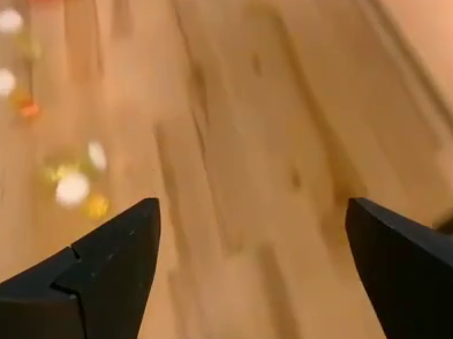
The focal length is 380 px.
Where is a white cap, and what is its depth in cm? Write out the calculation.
Position in the image: (74, 187)
Edges: (72, 173), (72, 206)
Span in the image = 206 − 173 = 33 px
Actual span ≈ 3.5 cm
Depth = focal length × actual span ÷ span in the image = 380 × 3.5 ÷ 33 = 40.3 cm
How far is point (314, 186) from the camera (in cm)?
36.2
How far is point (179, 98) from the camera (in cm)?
41.4
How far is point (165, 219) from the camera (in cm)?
36.0
